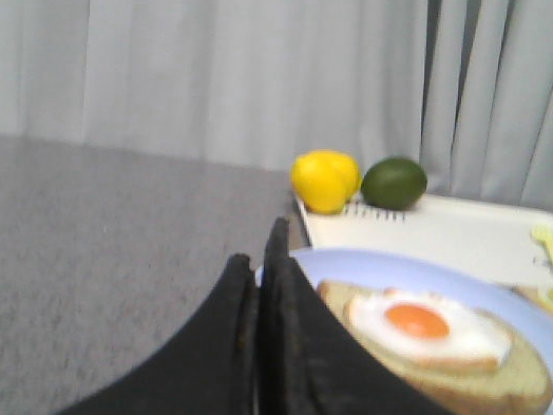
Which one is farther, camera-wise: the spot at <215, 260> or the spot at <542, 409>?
The spot at <215, 260>

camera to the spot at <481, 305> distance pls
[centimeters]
Approx. 41.7 centimeters

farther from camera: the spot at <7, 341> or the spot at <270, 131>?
The spot at <270, 131>

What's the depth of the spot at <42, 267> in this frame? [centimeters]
Approx. 40.5 centimeters

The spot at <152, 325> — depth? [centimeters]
Approx. 35.1 centimeters

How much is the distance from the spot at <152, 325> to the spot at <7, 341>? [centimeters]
Approx. 8.6 centimeters

